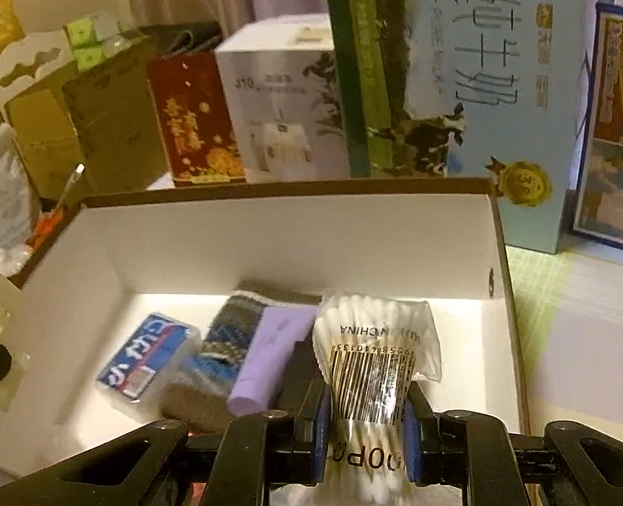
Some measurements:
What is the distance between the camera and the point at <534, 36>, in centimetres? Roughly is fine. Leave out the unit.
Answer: 30
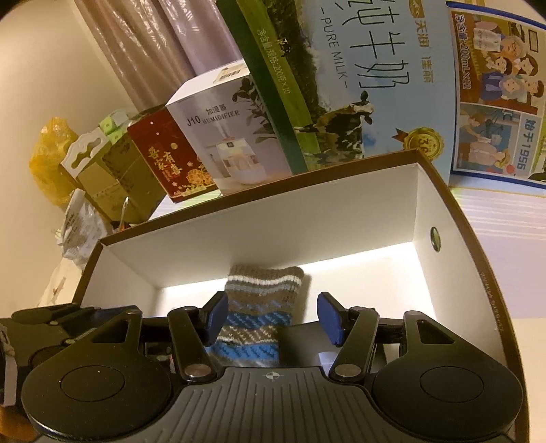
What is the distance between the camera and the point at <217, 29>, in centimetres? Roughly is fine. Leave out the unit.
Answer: 90
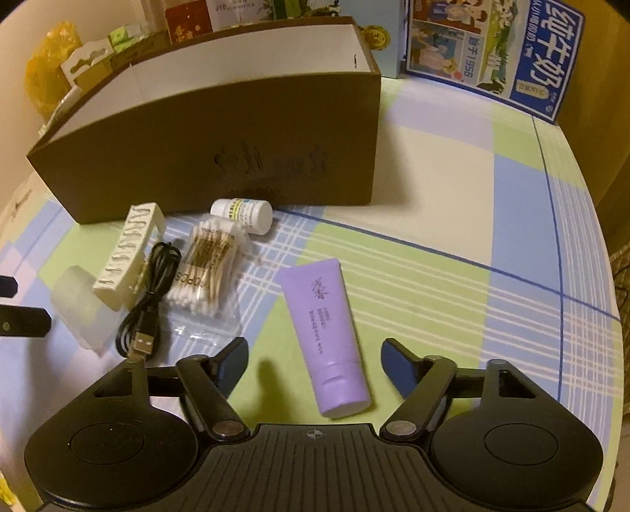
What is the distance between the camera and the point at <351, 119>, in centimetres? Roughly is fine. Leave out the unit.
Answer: 18
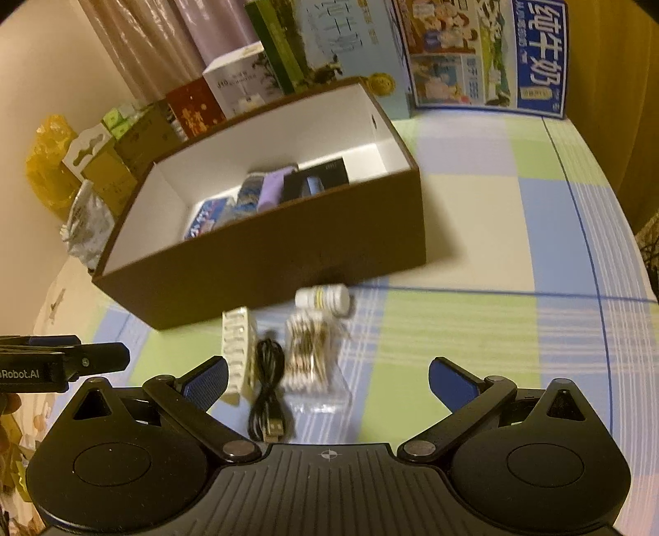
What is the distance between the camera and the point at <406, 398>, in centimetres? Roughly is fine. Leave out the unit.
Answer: 24
